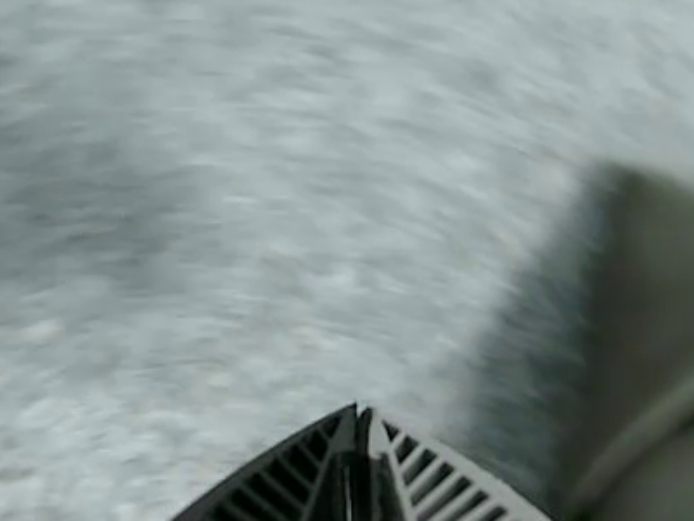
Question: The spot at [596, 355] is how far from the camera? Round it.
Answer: 17 centimeters.

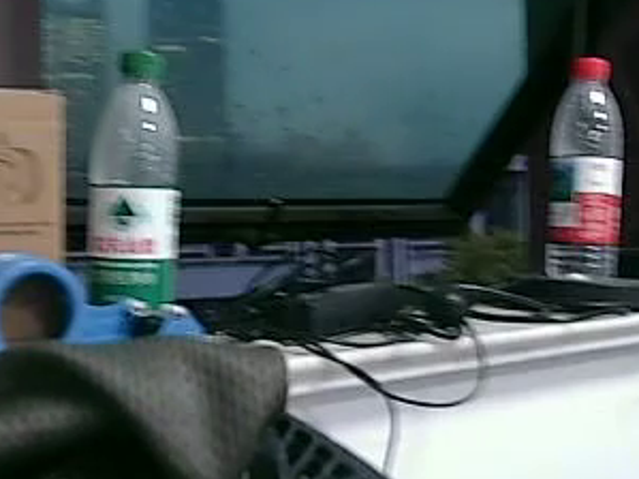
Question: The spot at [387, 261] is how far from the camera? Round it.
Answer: 97 centimeters.

